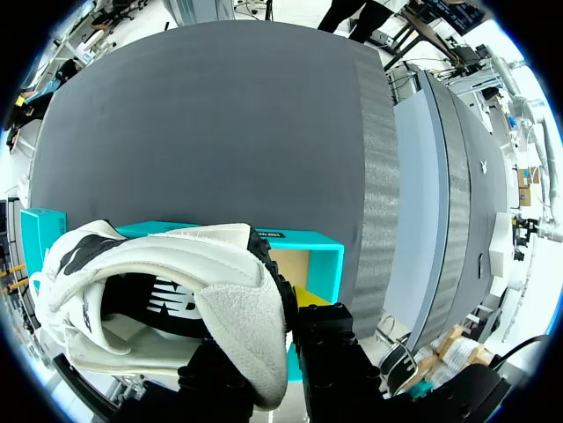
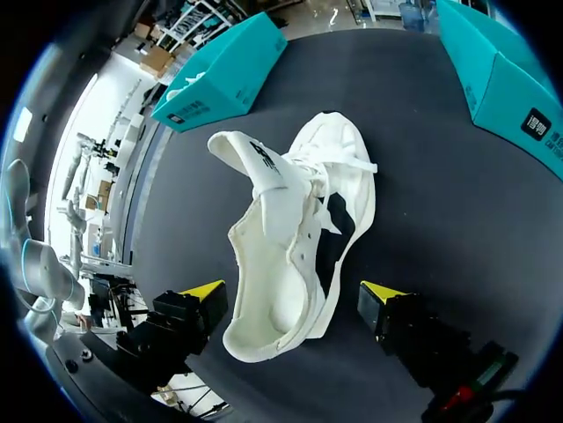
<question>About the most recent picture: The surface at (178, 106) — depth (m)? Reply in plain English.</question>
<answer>Its depth is about 0.336 meters.</answer>
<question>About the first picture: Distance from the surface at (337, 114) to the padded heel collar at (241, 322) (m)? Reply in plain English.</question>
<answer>Looks like 0.462 meters.</answer>
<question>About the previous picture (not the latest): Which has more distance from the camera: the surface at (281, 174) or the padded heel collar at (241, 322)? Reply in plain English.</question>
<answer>The surface at (281, 174) is deeper.</answer>
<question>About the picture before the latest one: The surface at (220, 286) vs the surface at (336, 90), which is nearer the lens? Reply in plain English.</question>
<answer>The surface at (220, 286) is in front.</answer>
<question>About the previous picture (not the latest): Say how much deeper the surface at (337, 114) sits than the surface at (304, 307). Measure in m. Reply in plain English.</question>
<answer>That's about 0.300 meters.</answer>
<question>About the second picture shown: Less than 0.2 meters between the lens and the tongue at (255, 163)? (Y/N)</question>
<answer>Y</answer>
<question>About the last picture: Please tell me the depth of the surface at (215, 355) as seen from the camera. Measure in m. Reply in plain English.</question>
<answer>Roughly 0.278 meters.</answer>
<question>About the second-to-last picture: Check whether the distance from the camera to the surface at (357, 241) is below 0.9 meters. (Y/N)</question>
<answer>Y</answer>
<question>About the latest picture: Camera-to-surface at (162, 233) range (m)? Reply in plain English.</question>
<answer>It's 0.442 meters away.</answer>
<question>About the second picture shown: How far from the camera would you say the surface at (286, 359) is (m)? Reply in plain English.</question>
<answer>Around 0.215 meters.</answer>
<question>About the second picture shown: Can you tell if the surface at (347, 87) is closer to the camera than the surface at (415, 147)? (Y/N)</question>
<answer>N</answer>
